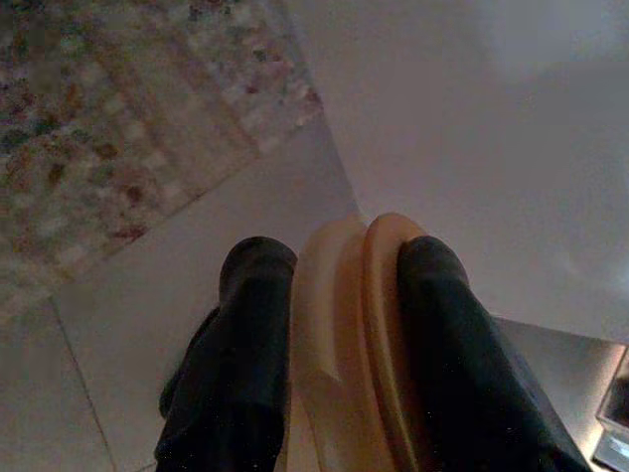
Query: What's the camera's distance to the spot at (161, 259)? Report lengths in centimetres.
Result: Approx. 60.5 centimetres.
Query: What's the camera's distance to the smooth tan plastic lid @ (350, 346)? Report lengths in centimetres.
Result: Approx. 6.5 centimetres.
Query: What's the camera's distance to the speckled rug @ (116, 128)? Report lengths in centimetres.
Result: Approx. 57.2 centimetres.
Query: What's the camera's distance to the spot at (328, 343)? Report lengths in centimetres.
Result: Approx. 6.5 centimetres.
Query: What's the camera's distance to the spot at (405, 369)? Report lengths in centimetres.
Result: Approx. 6.4 centimetres.
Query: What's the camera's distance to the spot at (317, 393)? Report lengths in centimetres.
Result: Approx. 6.2 centimetres.
